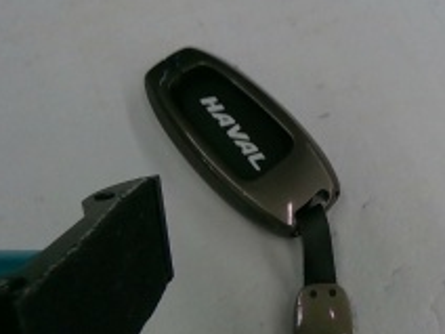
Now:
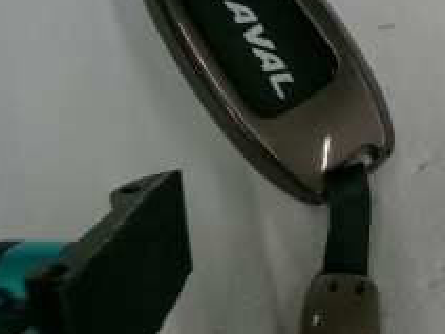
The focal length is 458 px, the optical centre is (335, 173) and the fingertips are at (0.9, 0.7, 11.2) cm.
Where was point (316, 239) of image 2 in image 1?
[295, 265]
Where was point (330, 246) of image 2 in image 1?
[306, 266]
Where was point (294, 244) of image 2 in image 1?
[280, 272]
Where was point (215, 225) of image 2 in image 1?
[221, 267]
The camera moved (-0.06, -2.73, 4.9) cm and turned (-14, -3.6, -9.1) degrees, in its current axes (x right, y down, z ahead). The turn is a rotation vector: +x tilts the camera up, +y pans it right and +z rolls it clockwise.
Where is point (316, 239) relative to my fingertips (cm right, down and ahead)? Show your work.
Match in image 1: (295, 265)
Lens distortion: small
Corrected for the turn = (295, 265) rotated by (14, 3.6, 9.1) degrees = (319, 147)
Parallax in y = 147 - 239 = -92 px
Pixels from centre = 147 - 173 = -26 px
Depth = (focal length × move down - pixels from centre × move ahead) / parallax = (458 × (-2.73) - (-26) × 4.9) / (-92) = (-1250.34 - (-127.4)) / (-92) = -1122.94 / (-92) = 12.2 cm
Right of the camera = (x - centre x) × depth / focal length = (316 - 335) × 12.2 / 458 = -0.5 cm
Down from the camera = (y - centre y) × depth / focal length = (239 - 173) × 12.2 / 458 = 1.8 cm
From the fingertips = (right, down, depth) - fingertips = (-0.5, 1.8, 12.2) - (0.9, 0.7, 11.2) = (-1.4, 1.1, 1.0) cm
Between the fingers? maybe
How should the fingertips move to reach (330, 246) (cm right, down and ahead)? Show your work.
Match in image 1: (306, 266)
Lens distortion: small
Corrected for the turn = (306, 266) rotated by (14, 3.6, 9.1) degrees = (330, 150)
Parallax in y = 150 - 246 = -96 px
Pixels from centre = 150 - 173 = -23 px
Depth = (focal length × move down - pixels from centre × move ahead) / parallax = (458 × (-2.73) - (-23) × 4.9) / (-96) = (-1250.34 - (-112.7)) / (-96) = -1137.64 / (-96) = 11.9 cm
Right of the camera = (x - centre x) × depth / focal length = (330 - 335) × 11.9 / 458 = -0.1 cm
Down from the camera = (y - centre y) × depth / focal length = (246 - 173) × 11.9 / 458 = 1.9 cm
From the fingertips = (right, down, depth) - fingertips = (-0.1, 1.9, 11.9) - (0.9, 0.7, 11.2) = (-1.0, 1.2, 0.7) cm
Between the fingers? maybe
